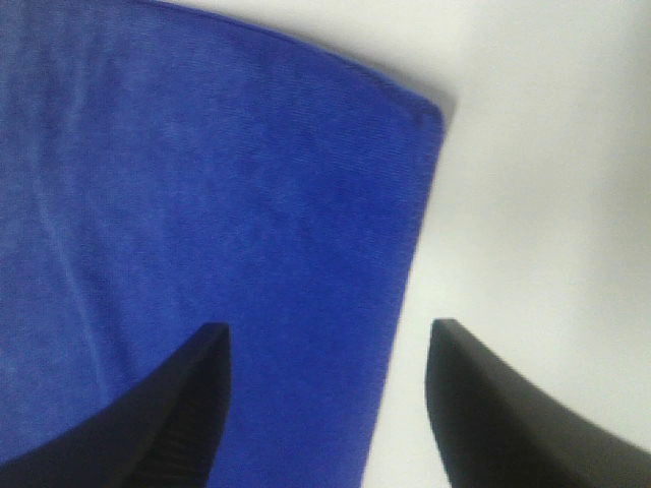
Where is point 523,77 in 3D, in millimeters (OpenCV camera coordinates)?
(76, -57, 197)

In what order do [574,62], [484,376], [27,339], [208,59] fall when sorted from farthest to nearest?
[27,339] → [208,59] → [574,62] → [484,376]

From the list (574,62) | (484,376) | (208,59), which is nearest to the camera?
(484,376)

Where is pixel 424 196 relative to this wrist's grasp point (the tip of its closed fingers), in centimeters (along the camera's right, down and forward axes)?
(4.2, -4.4, 9.9)

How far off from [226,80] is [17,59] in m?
0.13

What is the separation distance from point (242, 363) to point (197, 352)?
18.1cm

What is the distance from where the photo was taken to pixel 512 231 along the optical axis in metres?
0.21

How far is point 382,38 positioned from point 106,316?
21.7 cm

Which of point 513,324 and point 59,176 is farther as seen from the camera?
point 59,176

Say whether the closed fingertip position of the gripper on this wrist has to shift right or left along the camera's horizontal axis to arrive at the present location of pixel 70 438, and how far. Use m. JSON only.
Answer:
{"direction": "left", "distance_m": 0.036}

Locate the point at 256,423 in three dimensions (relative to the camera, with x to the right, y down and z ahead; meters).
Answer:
(-0.037, 0.107, 0.277)

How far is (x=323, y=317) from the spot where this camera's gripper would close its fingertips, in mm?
129

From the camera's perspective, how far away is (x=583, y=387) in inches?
8.49

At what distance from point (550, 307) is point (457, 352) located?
13.2cm

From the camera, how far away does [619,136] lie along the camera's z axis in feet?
0.62

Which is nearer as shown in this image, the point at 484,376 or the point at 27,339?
the point at 484,376

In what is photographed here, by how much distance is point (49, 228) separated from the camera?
296mm

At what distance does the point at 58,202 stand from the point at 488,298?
236mm

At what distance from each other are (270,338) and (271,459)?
0.07m

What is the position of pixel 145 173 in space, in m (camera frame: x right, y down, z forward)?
(-0.093, -0.028, 0.265)

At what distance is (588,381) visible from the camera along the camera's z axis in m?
0.21

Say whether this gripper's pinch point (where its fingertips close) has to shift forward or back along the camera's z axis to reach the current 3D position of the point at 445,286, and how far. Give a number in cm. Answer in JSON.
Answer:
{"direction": "forward", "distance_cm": 10.5}

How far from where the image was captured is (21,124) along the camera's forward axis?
0.941 ft

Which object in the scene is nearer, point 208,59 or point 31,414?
point 208,59

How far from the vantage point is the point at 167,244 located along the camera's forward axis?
0.27m

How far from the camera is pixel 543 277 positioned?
0.21 meters

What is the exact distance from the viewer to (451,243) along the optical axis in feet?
0.72
